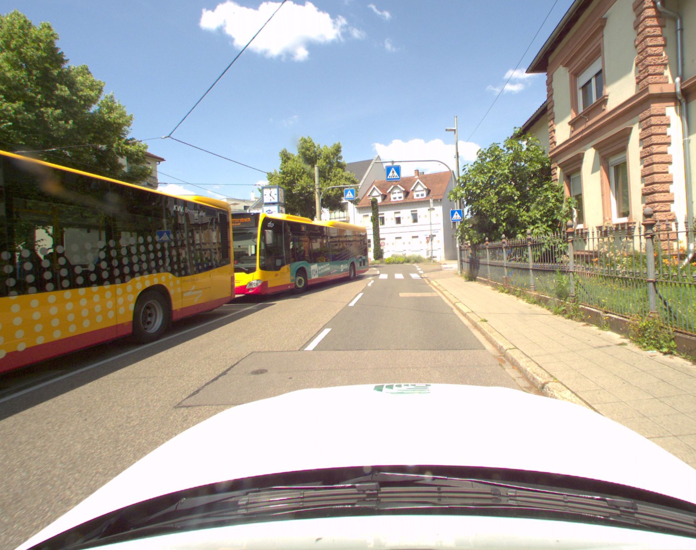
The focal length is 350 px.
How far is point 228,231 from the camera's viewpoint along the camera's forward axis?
9.86m

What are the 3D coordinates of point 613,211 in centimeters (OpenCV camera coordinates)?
(805, -187, 960)

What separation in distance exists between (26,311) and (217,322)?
398cm

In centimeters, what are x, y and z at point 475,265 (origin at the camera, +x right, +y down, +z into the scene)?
(537, -38, 1419)

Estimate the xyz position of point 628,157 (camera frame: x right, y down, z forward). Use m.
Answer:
(7.60, -3.10, 8.42)

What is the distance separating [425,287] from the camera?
1464 cm

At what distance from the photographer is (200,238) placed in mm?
9498

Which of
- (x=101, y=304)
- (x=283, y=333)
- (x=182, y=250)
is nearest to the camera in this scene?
(x=101, y=304)

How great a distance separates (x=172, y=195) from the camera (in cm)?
773

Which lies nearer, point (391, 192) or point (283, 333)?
point (283, 333)

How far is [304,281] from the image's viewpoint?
14.4 m

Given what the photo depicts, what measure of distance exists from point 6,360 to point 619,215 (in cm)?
1330

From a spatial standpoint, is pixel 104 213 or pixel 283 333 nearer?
pixel 283 333

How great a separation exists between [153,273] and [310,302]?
4984 mm

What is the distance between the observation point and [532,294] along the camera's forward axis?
25.9 feet

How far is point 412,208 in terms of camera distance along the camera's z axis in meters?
48.7

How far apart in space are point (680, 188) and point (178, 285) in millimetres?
11742

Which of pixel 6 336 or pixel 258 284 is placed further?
pixel 258 284

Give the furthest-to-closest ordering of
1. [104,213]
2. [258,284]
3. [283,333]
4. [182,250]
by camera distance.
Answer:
[258,284] → [182,250] → [104,213] → [283,333]

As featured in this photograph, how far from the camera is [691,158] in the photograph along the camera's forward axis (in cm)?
726

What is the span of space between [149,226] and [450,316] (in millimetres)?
7761

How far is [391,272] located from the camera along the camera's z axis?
25.6 metres

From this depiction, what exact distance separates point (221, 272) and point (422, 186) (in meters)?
42.3
